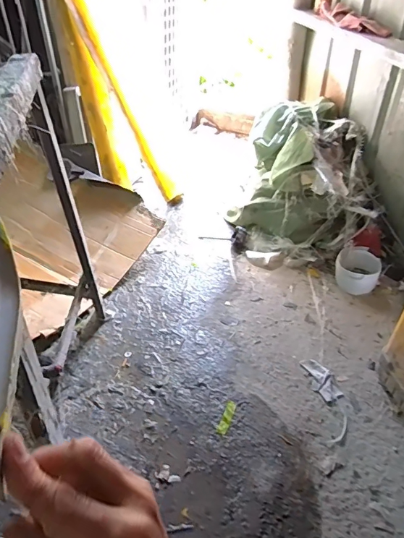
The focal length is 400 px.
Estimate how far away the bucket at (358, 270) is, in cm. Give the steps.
Opposite edges: (358, 246), (358, 295)
Actual span ≈ 18.1 cm
Apparent span = 295 - 246 = 49 px
Depth = focal length × actual span / apparent span = 400 × 18.1 / 49 = 147.8 cm
